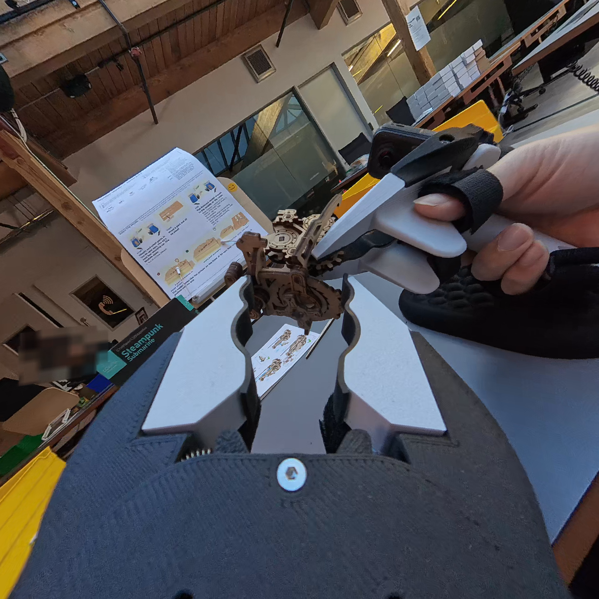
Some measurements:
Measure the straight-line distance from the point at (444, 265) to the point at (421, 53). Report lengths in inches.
About 200.4 inches
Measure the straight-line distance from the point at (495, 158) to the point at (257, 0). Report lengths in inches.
About 217.5 inches
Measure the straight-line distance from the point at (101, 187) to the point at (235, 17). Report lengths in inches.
About 122.9 inches
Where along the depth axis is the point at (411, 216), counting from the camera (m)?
About 0.142 meters
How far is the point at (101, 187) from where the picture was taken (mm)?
About 3490 millimeters
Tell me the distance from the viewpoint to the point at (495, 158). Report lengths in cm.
About 16.7 centimeters
